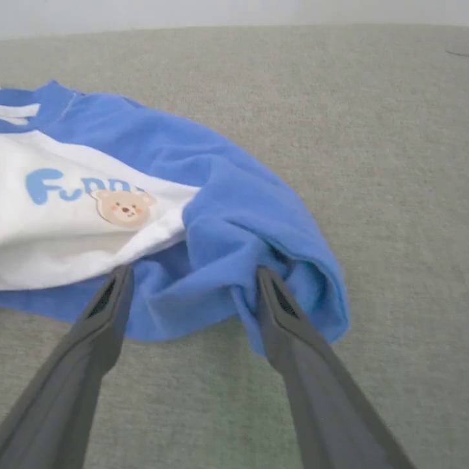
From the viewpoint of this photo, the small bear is 5.8 in away.
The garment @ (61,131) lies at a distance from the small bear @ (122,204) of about 3.5 in.
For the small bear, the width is 0.9 in.
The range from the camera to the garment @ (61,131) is 7.9 in.
